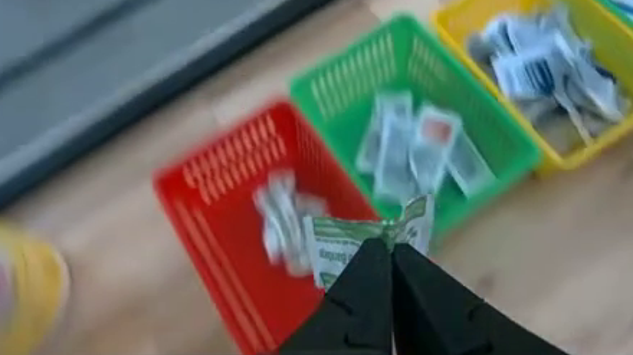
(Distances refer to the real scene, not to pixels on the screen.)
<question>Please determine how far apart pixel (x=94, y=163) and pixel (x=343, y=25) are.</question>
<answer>Close to 25.0 centimetres.</answer>
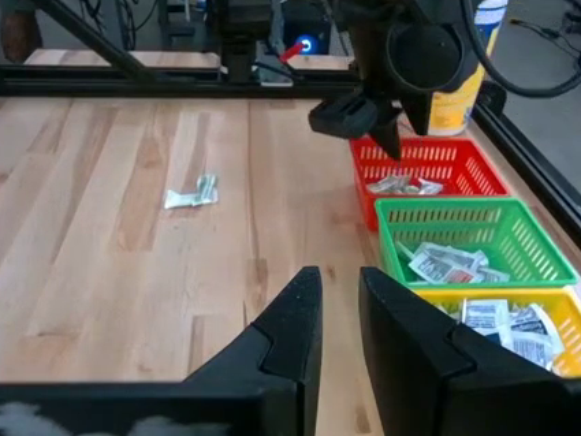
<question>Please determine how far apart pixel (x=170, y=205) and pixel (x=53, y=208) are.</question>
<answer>Close to 12.0 centimetres.</answer>
